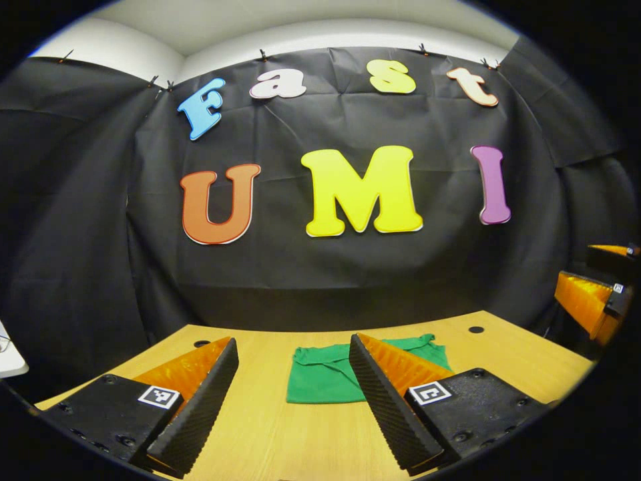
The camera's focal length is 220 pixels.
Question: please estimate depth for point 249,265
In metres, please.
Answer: About 0.596 metres.

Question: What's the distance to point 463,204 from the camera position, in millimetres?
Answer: 574 millimetres from the camera.

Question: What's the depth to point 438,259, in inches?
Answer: It's about 23.0 inches away.

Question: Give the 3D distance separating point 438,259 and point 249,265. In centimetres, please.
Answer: Around 57.1 centimetres.

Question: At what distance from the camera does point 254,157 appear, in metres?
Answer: Depth: 0.620 metres.

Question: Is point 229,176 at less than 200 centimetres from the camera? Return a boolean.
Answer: true

